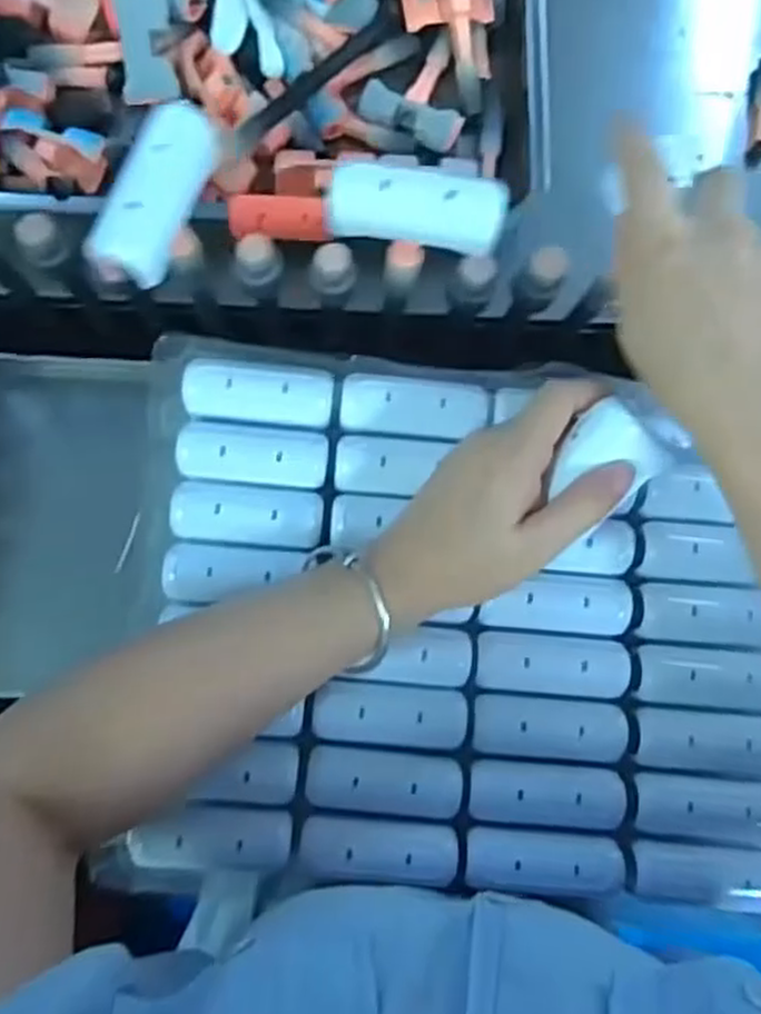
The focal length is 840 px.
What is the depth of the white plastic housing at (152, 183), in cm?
36.8
